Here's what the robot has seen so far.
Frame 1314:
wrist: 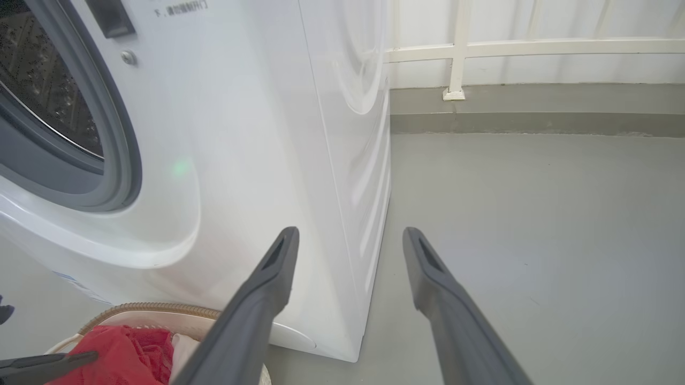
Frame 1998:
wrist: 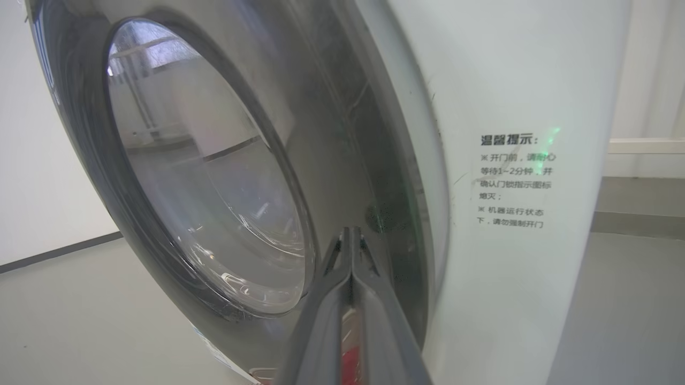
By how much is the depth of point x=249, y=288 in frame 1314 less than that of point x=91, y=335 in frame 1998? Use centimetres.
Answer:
63.5 centimetres
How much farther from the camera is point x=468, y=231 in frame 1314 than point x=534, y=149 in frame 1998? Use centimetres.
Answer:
43.6 centimetres
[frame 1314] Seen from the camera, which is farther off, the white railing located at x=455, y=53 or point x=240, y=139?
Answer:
The white railing located at x=455, y=53
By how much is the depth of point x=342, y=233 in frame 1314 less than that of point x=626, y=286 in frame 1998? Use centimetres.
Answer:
29.2 centimetres
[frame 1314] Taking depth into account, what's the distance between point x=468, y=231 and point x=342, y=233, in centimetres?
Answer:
About 39.6 centimetres
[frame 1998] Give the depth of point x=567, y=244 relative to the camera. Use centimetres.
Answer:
About 11.1 centimetres
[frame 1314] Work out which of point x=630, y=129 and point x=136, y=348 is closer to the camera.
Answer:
Point x=136, y=348
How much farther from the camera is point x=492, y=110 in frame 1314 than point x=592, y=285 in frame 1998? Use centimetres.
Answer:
21.3 centimetres
